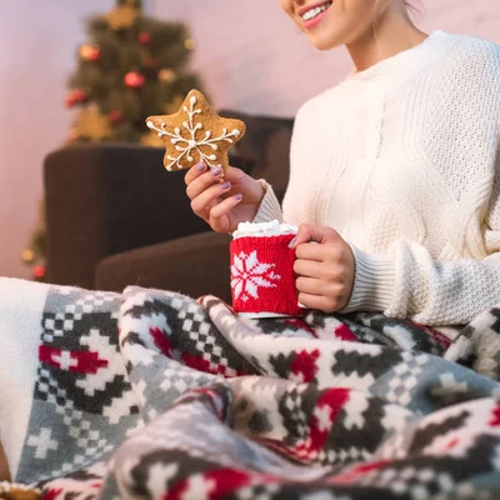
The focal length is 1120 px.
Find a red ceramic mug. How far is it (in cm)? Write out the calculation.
Position in the image: (264, 276)
Edges: (255, 236), (271, 316)
Size in the image = sqrt((271 - 255)**2 + (316 - 236)**2) = 82 px
True size ~ 9.6 cm
Distance = focal length * true size / size in the image = 1120 * 9.6 / 82 = 131.1 cm
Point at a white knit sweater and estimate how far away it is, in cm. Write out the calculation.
Position in the image: (424, 179)
Edges: (404, 51), (446, 324)
Size in the image = sqrt((446 - 404)**2 + (324 - 51)**2) = 276 px
True size ~ 36.5 cm
Distance = focal length * true size / size in the image = 1120 * 36.5 / 276 = 148.1 cm
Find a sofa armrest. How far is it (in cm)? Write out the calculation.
Position in the image: (109, 206)
Edges: (48, 231), (183, 176)
Size in the image = sqrt((183 - 48)**2 + (231 - 176)**2) = 146 px
True size ~ 30.9 cm
Distance = focal length * true size / size in the image = 1120 * 30.9 / 146 = 237.0 cm
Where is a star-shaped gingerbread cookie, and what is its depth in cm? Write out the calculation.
Position in the image: (196, 134)
Edges: (146, 125), (243, 135)
Size in the image = sqrt((243 - 146)**2 + (135 - 125)**2) = 98 px
True size ~ 12.4 cm
Distance = focal length * true size / size in the image = 1120 * 12.4 / 98 = 141.7 cm
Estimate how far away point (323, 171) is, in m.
1.619
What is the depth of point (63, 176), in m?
2.396
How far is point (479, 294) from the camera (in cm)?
136.3
